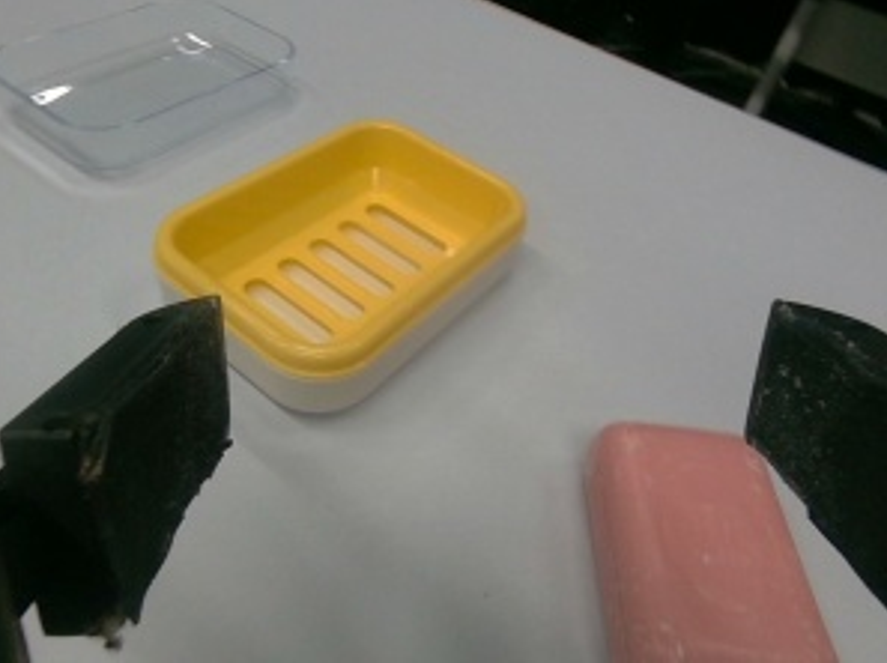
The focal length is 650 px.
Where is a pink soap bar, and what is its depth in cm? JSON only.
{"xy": [700, 565], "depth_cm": 17.0}
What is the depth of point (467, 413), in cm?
23.2
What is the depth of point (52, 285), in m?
0.248
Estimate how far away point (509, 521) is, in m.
0.206
